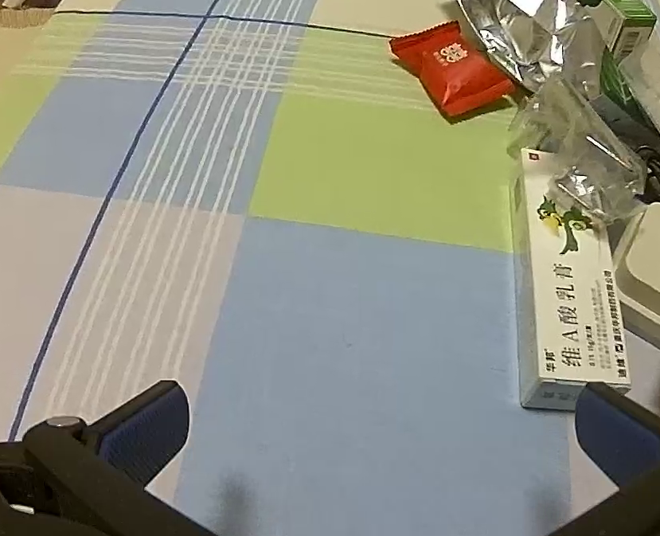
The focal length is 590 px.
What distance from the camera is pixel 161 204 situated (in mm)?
280

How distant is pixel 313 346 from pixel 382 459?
0.179ft

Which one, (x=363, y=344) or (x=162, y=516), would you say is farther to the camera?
(x=363, y=344)

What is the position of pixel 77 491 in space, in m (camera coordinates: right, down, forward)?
(-0.036, 0.032, 0.075)

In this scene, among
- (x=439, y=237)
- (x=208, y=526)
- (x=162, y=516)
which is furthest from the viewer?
(x=439, y=237)

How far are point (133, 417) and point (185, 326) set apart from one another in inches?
5.19

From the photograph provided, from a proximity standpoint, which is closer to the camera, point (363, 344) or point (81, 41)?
point (363, 344)

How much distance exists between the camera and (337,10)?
386 mm

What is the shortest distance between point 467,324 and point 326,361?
62mm

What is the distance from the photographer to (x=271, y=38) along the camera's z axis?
363 millimetres

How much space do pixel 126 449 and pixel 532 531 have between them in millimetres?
156

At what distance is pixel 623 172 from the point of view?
232 millimetres

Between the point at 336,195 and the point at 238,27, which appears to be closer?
the point at 336,195

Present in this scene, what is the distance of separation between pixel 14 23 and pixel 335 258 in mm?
888

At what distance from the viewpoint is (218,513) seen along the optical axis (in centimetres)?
19.9

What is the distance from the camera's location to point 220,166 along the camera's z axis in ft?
0.970

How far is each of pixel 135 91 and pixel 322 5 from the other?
147mm

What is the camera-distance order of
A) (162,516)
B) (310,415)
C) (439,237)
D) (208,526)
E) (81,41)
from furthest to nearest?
(81,41) > (439,237) > (310,415) > (208,526) > (162,516)

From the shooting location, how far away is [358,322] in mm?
247

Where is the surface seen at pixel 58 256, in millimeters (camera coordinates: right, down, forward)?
(-128, -4, 260)

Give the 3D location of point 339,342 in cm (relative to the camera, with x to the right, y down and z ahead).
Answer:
(0.4, 3.0, 24.1)

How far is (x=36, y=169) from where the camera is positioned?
11.46 inches

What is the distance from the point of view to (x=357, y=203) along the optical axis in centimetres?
28.5
